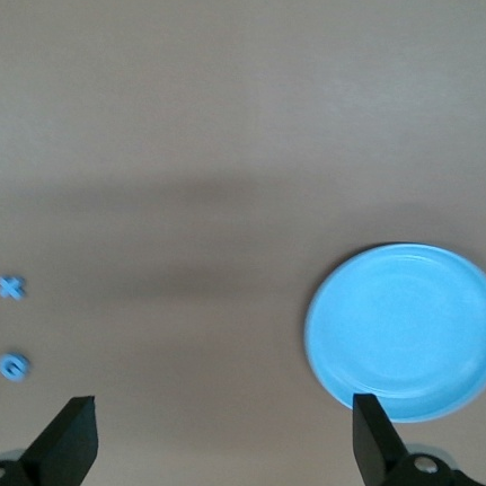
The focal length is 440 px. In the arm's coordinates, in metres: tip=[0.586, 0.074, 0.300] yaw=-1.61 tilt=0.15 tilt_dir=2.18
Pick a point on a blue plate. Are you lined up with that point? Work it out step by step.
Blue plate: pixel (406, 324)
Spot straight below the gripper: (274, 241)
Offset right in the image ≈ 0.141 m
Offset up in the image ≈ -0.090 m
Image right, in the arm's axes = (cos(yaw), sin(yaw)) = (cos(-1.61), sin(-1.61)) = (-0.039, -0.999)
Image up, in the arm's axes = (-sin(yaw), cos(yaw)) = (0.999, -0.039)
Move = offset right × image right + offset up × image up = 0.141 × (-0.039, -0.999) + (-0.090) × (0.999, -0.039) = (-0.095, -0.137) m
Target = tip + move = (0.586, 0.074) + (-0.095, -0.137) = (0.491, -0.063) m
Length of the move = √((-0.095)² + (-0.137)²) = 0.167 m
Lined up (within 0.02 m)? 0.167 ≥ 0.02, so no
